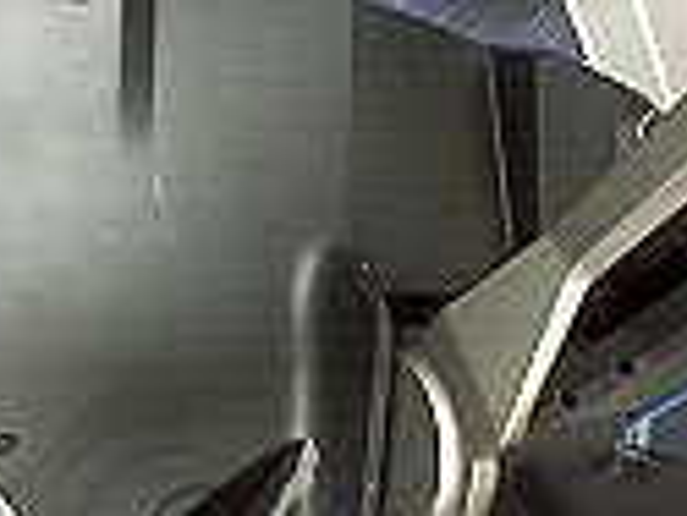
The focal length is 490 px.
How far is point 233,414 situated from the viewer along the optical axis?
10.74 inches

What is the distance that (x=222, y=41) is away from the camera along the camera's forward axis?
28.4 cm

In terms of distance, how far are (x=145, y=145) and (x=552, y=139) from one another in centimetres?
33.3

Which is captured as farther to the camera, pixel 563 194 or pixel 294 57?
pixel 563 194

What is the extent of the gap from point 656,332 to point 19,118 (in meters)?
0.292

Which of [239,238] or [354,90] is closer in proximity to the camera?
[239,238]

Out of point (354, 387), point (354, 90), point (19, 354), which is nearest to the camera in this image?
point (19, 354)

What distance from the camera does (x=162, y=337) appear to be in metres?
0.258

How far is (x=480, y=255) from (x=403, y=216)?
83 millimetres

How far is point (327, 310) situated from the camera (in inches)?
11.56

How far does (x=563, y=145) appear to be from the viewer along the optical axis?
43.5cm

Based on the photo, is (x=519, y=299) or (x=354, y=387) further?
(x=354, y=387)

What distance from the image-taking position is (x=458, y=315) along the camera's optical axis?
25.5 cm

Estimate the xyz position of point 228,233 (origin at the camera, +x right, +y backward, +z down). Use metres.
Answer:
(-0.064, -0.279, -0.014)

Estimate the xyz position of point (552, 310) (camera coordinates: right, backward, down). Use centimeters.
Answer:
(9.6, -22.2, 2.4)

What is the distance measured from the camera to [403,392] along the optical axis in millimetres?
274

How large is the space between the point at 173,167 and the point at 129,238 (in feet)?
0.145

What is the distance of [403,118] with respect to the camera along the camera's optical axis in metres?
0.396

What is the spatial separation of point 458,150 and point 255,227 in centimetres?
21.3

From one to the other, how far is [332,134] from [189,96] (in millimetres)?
89

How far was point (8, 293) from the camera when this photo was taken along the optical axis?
0.741ft

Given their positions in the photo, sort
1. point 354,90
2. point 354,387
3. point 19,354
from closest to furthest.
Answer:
point 19,354 < point 354,387 < point 354,90

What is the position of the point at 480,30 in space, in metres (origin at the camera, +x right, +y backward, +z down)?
(0.211, -0.754, -0.350)
